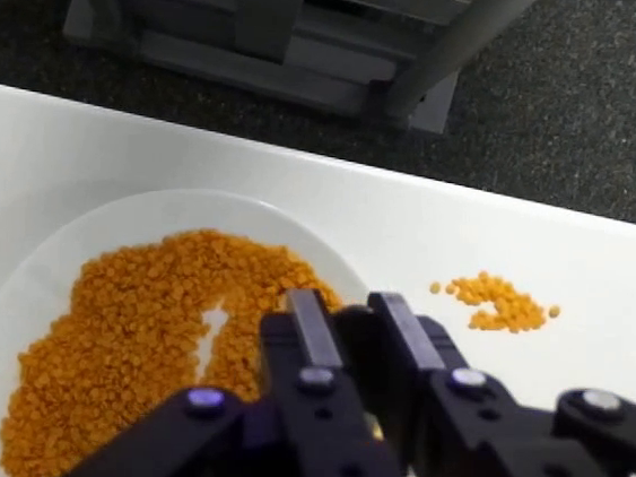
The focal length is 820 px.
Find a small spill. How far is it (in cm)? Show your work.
Location: (502, 304)
Opposite edges: (480, 328), (504, 279)
Span in pixels = √((504 − 480)² + (328 − 279)²) = 55 px
Physical span ≈ 2.4 cm
Depth = focal length × physical span ÷ span in pixels = 820 × 2.4 ÷ 55 = 35.8 cm
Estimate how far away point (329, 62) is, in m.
1.181
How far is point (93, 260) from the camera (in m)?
0.350
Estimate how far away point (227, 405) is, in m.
0.118
